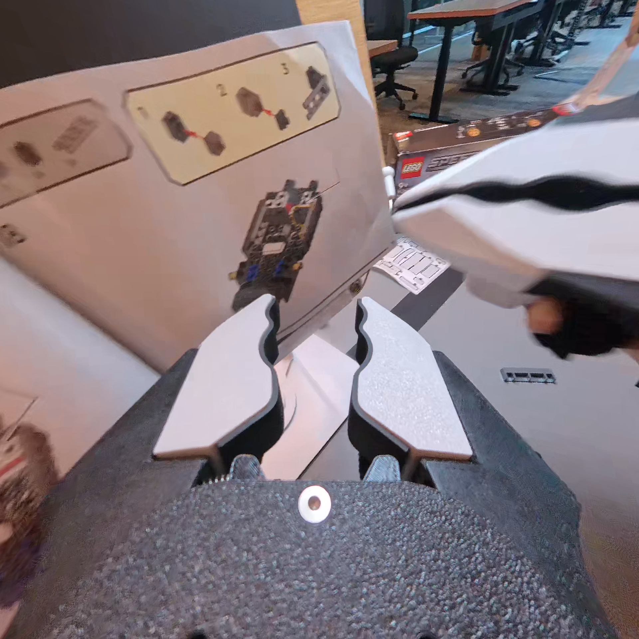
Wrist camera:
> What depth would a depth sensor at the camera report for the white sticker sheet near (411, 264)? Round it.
Approximately 42cm
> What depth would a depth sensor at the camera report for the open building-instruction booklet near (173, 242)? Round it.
Approximately 11cm
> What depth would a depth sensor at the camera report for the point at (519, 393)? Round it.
Approximately 29cm
